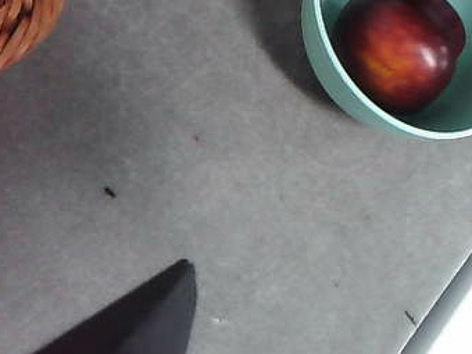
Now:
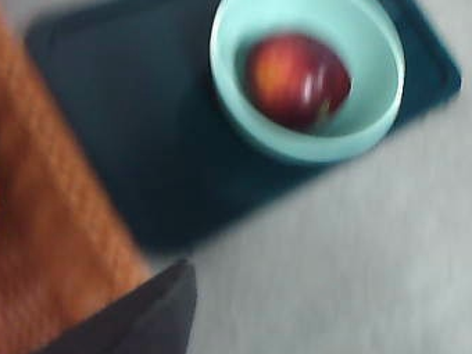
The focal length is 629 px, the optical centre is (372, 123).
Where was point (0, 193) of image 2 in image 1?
out of view
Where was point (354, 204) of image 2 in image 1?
out of view
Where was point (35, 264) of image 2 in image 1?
out of view
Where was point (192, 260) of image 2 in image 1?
out of view
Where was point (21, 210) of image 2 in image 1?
out of view
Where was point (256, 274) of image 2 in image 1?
out of view
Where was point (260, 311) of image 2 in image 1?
out of view
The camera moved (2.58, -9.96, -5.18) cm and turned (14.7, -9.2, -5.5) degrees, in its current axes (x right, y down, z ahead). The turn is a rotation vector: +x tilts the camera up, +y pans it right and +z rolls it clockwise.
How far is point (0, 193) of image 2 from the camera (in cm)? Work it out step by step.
Same point in image 1: out of view, so can't triangulate
Depth by eye ~ 32.4 cm
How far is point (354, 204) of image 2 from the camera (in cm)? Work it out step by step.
Same point in image 1: out of view, so can't triangulate
Depth by eye ~ 41.9 cm
